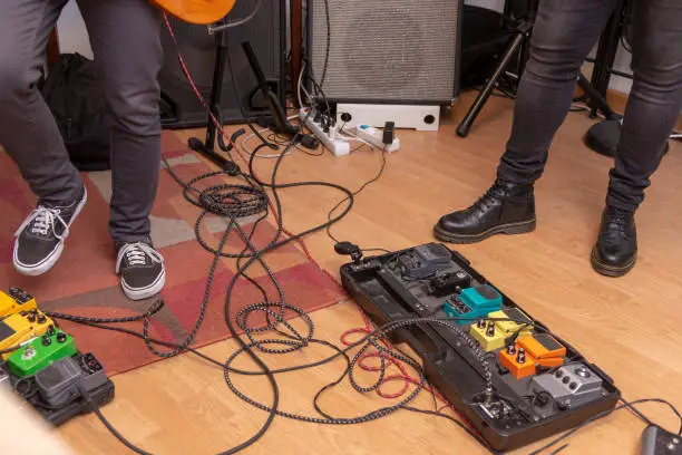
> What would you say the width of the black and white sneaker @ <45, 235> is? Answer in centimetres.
11.4 cm
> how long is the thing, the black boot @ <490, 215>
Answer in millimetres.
280 mm
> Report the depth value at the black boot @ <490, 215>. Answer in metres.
2.781 m
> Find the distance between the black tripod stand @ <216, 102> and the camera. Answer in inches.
123.0 in
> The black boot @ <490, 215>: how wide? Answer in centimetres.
11.1 cm
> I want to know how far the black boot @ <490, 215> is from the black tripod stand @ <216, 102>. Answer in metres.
0.913 m
